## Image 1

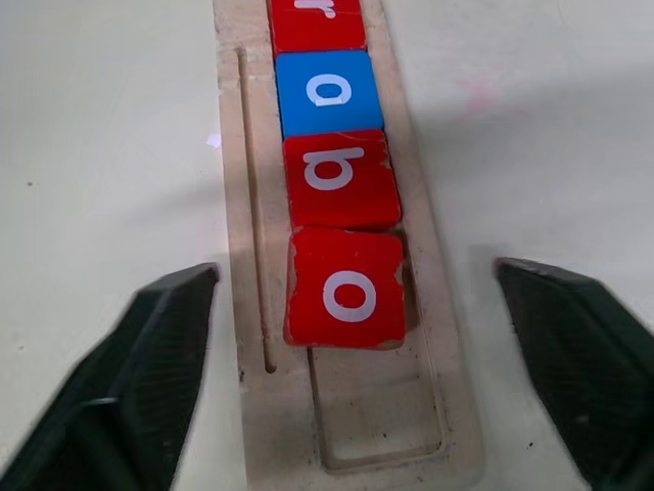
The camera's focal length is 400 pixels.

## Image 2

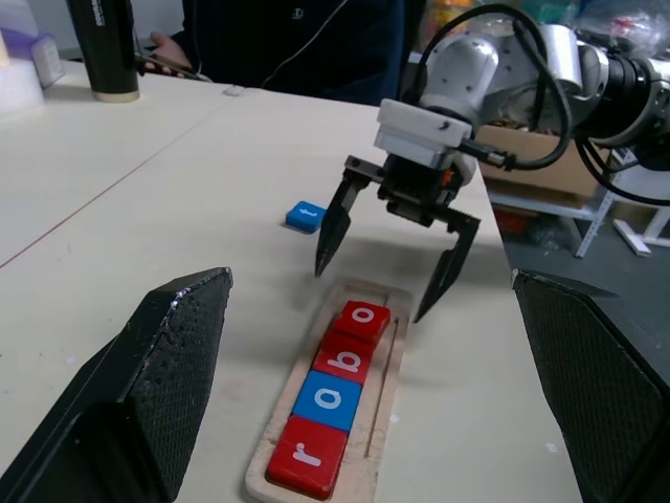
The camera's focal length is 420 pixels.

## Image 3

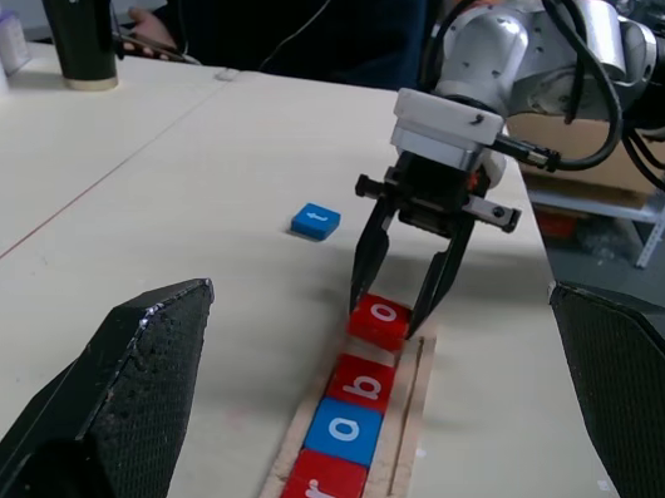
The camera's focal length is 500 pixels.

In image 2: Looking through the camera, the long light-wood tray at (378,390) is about 0.242 metres away.
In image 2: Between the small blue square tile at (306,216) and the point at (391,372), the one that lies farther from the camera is the small blue square tile at (306,216).
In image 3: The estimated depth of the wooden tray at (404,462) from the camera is 0.229 metres.
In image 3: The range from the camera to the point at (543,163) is 0.252 metres.
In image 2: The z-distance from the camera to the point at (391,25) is 0.855 metres.
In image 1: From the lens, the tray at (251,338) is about 0.114 metres away.
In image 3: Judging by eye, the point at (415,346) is 0.296 metres from the camera.
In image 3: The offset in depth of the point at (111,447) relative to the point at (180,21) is -0.920 metres.
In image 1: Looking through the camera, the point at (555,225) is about 0.137 metres away.
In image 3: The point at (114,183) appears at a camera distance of 0.446 metres.
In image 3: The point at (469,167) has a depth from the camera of 0.262 metres.
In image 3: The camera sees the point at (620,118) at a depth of 0.254 metres.
